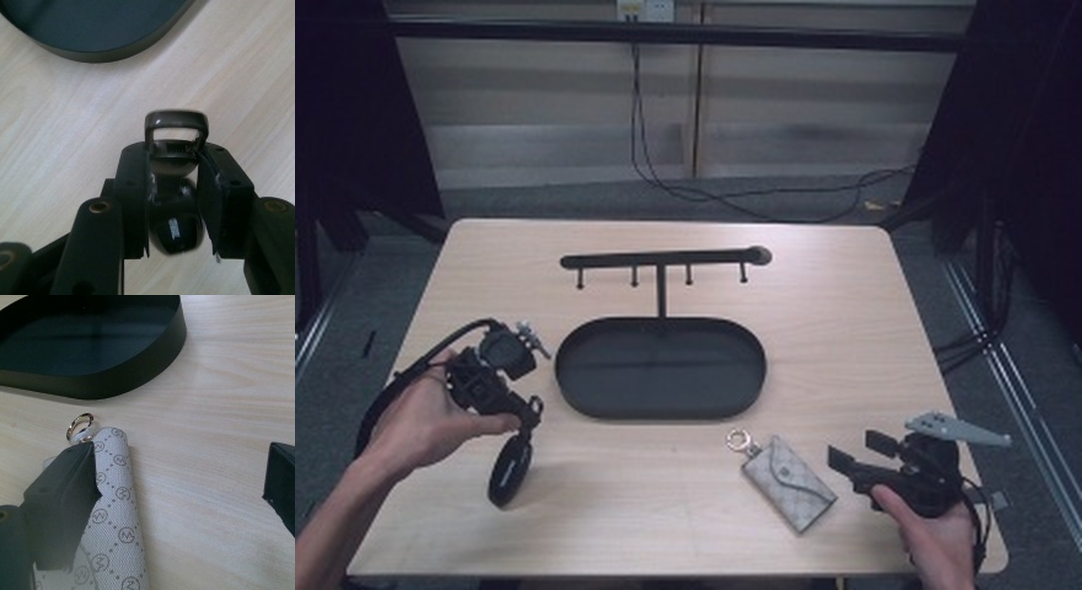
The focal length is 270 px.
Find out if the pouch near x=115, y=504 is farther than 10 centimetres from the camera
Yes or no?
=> Yes
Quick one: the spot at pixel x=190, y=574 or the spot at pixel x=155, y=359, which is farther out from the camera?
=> The spot at pixel x=155, y=359
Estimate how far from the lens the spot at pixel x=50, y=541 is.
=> 7.0 centimetres
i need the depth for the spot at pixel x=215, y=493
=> 15.9 centimetres
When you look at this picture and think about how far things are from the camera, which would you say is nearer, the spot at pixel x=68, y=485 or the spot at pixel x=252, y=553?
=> The spot at pixel x=68, y=485
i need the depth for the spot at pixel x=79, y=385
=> 23.5 centimetres
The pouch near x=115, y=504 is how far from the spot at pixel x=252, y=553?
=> 7.7 centimetres
